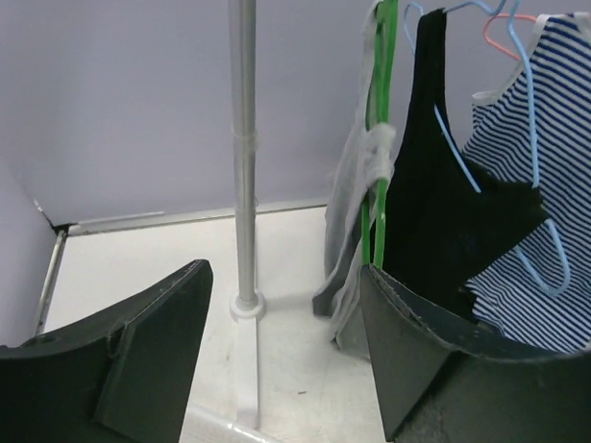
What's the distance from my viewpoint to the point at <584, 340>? Estimated at 23 inches.
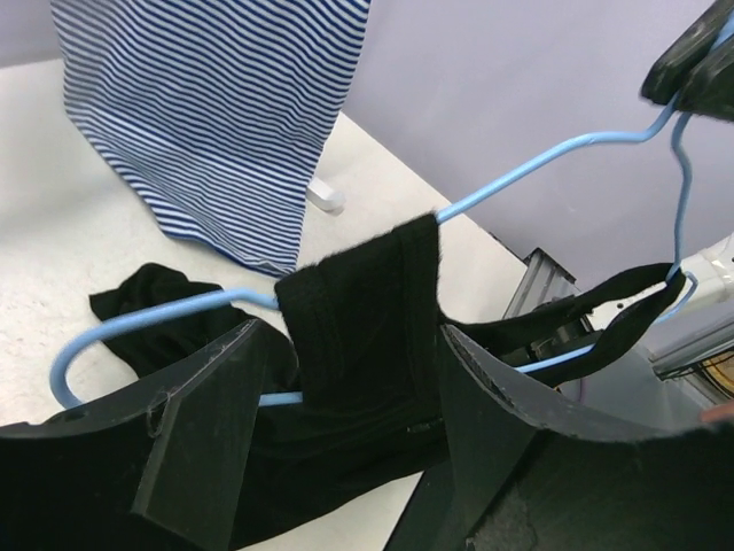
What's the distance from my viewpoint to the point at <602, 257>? Estimated at 31 inches.
